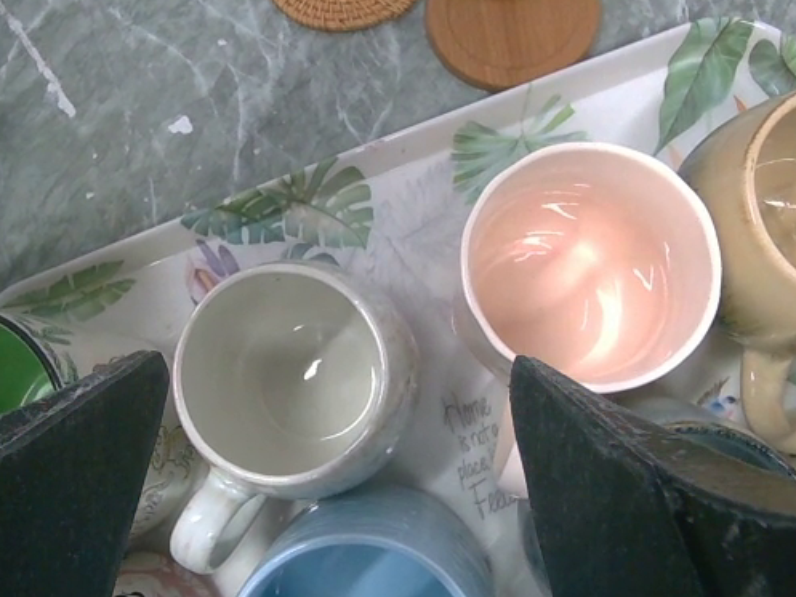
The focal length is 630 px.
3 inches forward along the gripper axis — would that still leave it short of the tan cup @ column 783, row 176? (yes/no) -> Yes
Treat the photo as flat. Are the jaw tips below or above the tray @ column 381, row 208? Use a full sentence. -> In the photo, the jaw tips are below the tray @ column 381, row 208.
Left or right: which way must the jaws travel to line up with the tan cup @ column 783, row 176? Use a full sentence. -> Relative to the end effector, the tan cup @ column 783, row 176 falls on the right.
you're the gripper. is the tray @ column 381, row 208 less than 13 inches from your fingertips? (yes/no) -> Yes
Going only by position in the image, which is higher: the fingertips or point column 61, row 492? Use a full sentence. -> In the image, the fingertips appear higher than point column 61, row 492.
